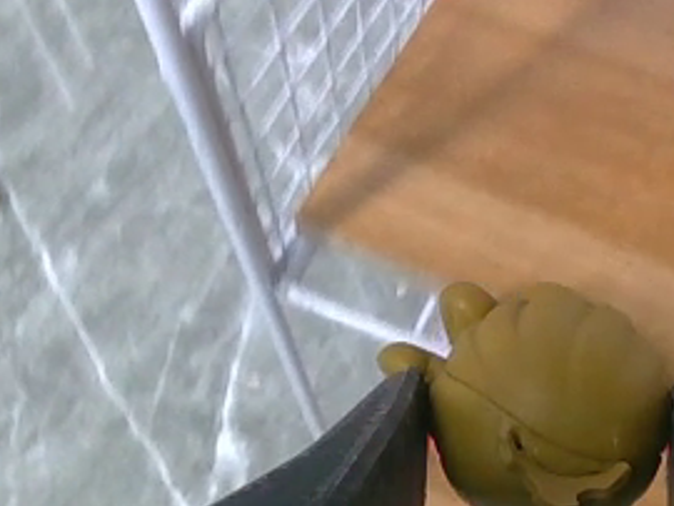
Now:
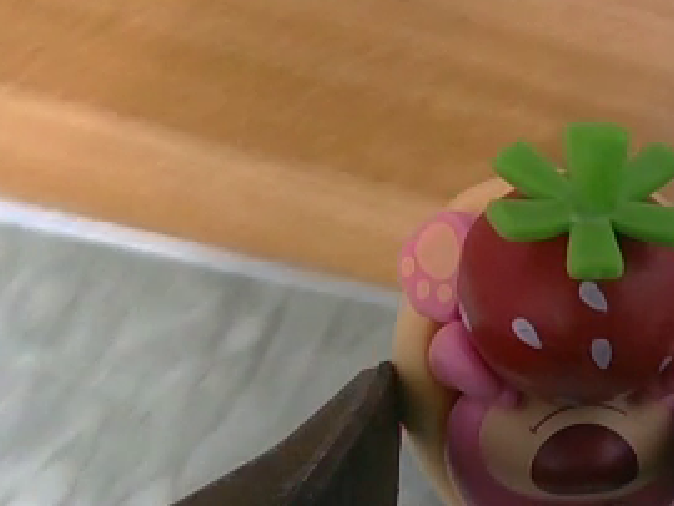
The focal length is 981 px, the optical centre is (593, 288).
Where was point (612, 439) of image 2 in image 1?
moved
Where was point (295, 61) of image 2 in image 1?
out of view
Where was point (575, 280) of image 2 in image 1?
moved
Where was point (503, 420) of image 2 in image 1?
moved
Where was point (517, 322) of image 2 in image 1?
moved
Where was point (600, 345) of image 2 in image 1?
moved
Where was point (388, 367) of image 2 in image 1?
on the gripper
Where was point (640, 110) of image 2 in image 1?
out of view
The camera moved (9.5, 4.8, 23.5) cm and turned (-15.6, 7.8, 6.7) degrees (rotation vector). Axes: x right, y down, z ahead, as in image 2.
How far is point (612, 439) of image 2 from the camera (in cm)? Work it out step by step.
In image 1: it moved, so can't triangulate
Depth by eye ≈ 12.9 cm
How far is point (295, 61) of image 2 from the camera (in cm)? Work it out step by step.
In image 1: out of view, so can't triangulate
Depth by eye ≈ 19.8 cm
